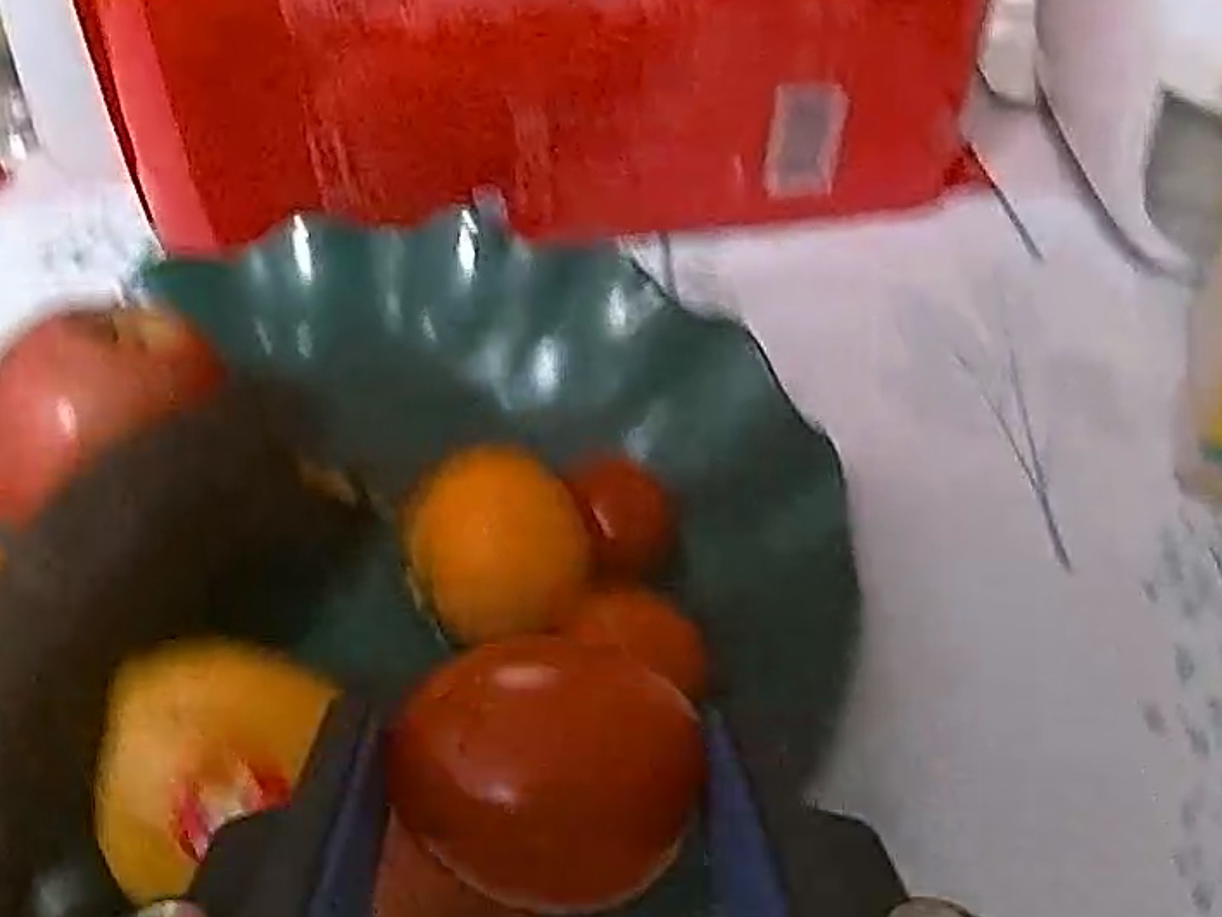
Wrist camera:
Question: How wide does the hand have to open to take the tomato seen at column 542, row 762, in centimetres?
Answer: 3.5 centimetres

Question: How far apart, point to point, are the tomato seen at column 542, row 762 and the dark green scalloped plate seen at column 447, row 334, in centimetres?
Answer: 20.0 centimetres

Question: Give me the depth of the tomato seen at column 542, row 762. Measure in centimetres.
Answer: 11.2 centimetres

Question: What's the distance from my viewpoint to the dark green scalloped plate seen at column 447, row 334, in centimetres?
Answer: 29.8 centimetres

